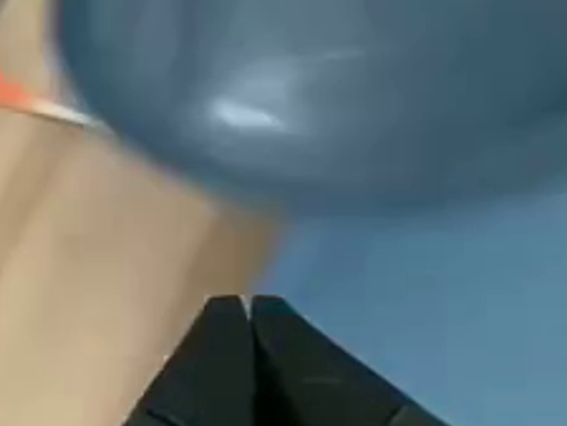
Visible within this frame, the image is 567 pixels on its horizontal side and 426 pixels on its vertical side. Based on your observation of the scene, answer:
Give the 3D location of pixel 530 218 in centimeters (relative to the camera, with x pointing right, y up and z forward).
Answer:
(13.0, -0.3, 46.2)

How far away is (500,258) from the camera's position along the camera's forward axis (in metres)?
0.453

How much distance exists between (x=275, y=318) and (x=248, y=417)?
0.092 ft

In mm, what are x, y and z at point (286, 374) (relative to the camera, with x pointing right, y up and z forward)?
(0, -17, 85)

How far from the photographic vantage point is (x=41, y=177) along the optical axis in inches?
17.93

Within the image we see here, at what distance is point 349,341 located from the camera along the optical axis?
434mm

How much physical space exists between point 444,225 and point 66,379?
0.220 meters

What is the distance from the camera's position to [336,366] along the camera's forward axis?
0.088 meters

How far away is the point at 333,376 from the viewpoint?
0.281ft

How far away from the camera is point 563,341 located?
441 millimetres

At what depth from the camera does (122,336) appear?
0.431m

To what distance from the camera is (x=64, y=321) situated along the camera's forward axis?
431 mm

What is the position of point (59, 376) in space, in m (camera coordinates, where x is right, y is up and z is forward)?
(-0.120, -0.087, 0.422)

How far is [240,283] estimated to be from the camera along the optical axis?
1.456 ft

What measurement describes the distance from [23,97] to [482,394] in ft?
0.988
